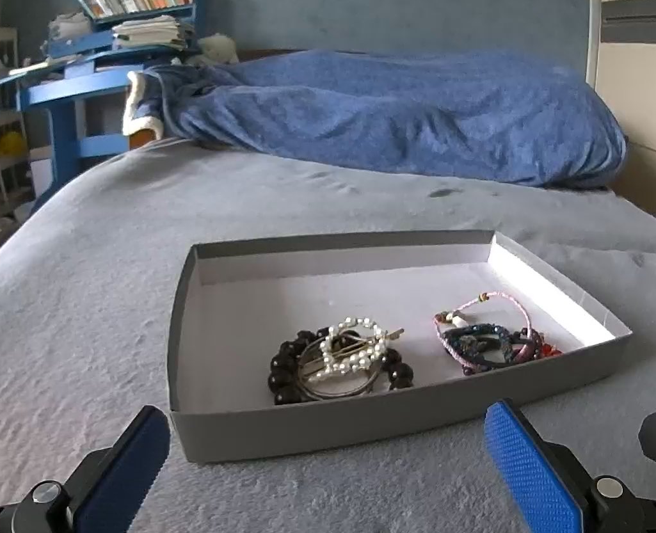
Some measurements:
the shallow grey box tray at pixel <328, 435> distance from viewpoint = 6.6in
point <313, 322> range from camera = 10.9in
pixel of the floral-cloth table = Not visible
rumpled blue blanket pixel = <392, 118>
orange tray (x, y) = Not in view
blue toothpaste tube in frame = NO
